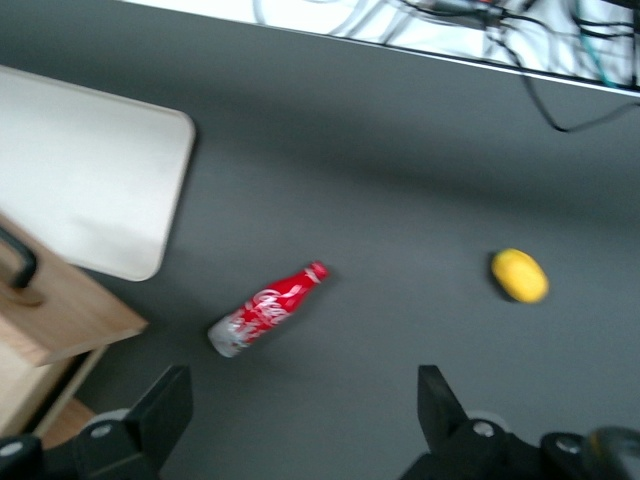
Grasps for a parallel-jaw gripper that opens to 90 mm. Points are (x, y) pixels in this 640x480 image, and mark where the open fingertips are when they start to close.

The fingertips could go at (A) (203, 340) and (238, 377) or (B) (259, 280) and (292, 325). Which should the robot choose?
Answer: B

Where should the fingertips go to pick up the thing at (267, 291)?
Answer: [[257, 285], [285, 325]]

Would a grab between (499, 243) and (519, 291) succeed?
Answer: No

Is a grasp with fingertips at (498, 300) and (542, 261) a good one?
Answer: Yes

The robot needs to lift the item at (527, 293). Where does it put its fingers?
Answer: [[494, 289], [536, 258]]

